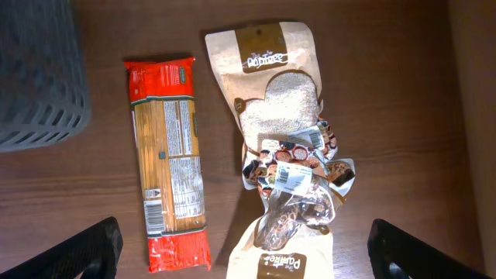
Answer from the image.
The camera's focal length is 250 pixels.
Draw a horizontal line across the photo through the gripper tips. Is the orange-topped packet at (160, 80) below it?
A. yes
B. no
B. no

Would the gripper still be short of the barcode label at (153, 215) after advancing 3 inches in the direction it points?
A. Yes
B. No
A. Yes

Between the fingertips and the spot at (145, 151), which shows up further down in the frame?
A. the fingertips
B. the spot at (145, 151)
A. the fingertips

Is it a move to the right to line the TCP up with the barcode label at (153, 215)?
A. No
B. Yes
A. No

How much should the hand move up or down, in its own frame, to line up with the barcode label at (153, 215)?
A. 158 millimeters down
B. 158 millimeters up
A. 158 millimeters down

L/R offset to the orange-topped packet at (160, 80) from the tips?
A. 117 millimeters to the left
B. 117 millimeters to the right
A. 117 millimeters to the left

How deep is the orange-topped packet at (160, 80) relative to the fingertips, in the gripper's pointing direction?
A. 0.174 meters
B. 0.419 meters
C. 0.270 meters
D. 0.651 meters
C. 0.270 meters

